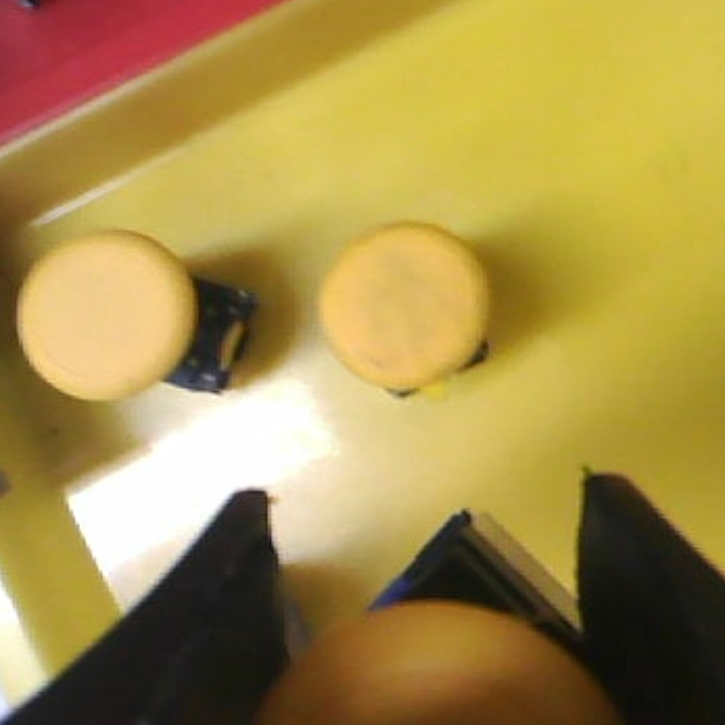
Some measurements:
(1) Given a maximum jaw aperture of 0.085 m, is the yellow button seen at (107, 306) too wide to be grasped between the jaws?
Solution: No.
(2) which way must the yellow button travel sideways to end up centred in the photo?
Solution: Right.
